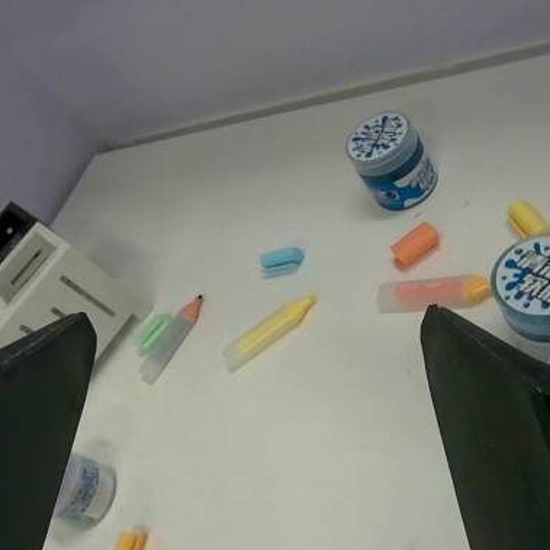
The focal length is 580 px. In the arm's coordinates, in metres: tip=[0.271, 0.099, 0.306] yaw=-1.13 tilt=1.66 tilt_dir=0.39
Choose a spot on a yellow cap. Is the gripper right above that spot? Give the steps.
Yellow cap: at (524, 215)
Spot straight below the gripper: below the image
Gap right in the image: about 0.081 m
Gap up in the image: about 0.243 m
Image right, in the arm's axes = (cos(yaw), sin(yaw)) = (cos(-1.13), sin(-1.13)) = (0.427, -0.904)
Image up, in the arm's axes = (-sin(yaw), cos(yaw)) = (0.904, 0.427)
Move = gap right * image right + gap up * image up = 0.081 * (0.427, -0.904) + 0.243 * (0.904, 0.427) = (0.254, 0.031) m
Target = tip + move = (0.271, 0.099) + (0.254, 0.031) = (0.525, 0.130) m
Length of the move = sqrt(0.254^2 + 0.031^2) = 0.256 m
Lined up (within 0.02 m)? 0.256 >= 0.02, so no
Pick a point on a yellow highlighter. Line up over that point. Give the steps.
Yellow highlighter: at (285, 319)
Spot straight below the gripper: below the image
Gap right in the image: about -0.140 m
Gap up in the image: about 0.240 m
Image right, in the arm's axes = (cos(yaw), sin(yaw)) = (cos(-1.13), sin(-1.13)) = (0.427, -0.904)
Image up, in the arm's axes = (-sin(yaw), cos(yaw)) = (0.904, 0.427)
Move = gap right * image right + gap up * image up = -0.140 * (0.427, -0.904) + 0.240 * (0.904, 0.427) = (0.157, 0.229) m
Target = tip + move = (0.271, 0.099) + (0.157, 0.229) = (0.428, 0.328) m
Length of the move = sqrt(0.157^2 + 0.229^2) = 0.278 m
Already lined up (within 0.02 m)? 0.278 >= 0.02, so no
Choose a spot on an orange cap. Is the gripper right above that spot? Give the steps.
Orange cap: at (421, 240)
Spot straight below the gripper: below the image
Gap right in the image: about -0.001 m
Gap up in the image: about 0.261 m
Image right, in the arm's axes = (cos(yaw), sin(yaw)) = (cos(-1.13), sin(-1.13)) = (0.427, -0.904)
Image up, in the arm's axes = (-sin(yaw), cos(yaw)) = (0.904, 0.427)
Move = gap right * image right + gap up * image up = -0.001 * (0.427, -0.904) + 0.261 * (0.904, 0.427) = (0.236, 0.112) m
Target = tip + move = (0.271, 0.099) + (0.236, 0.112) = (0.507, 0.211) m
Length of the move = sqrt(0.236^2 + 0.112^2) = 0.261 m
Lined up (within 0.02 m)? 0.261 >= 0.02, so no
